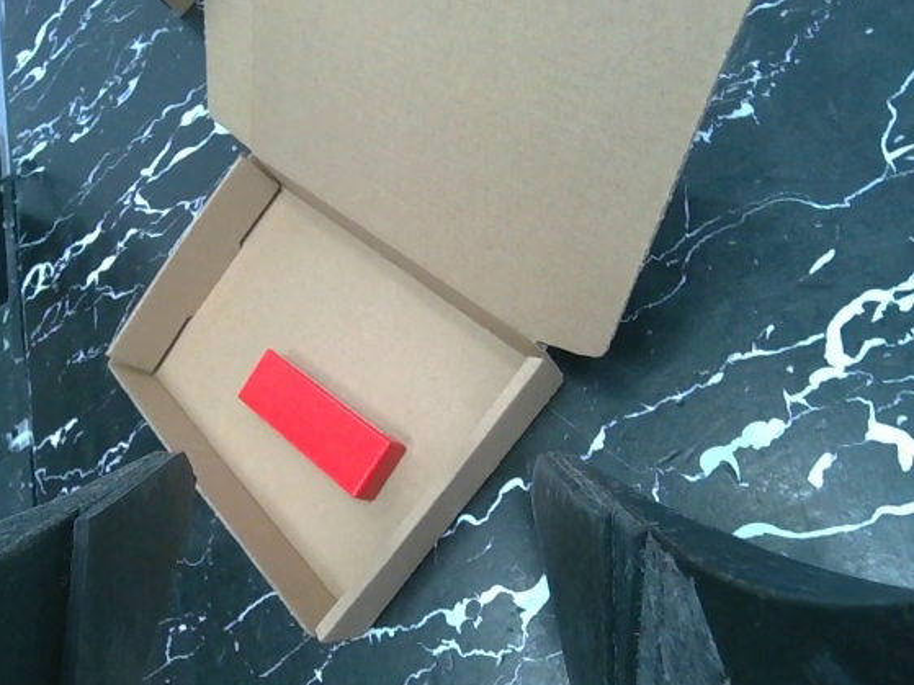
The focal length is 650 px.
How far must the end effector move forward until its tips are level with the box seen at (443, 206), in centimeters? Approximately 11.9 cm.
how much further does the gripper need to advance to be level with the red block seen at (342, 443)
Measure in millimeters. 74 mm.
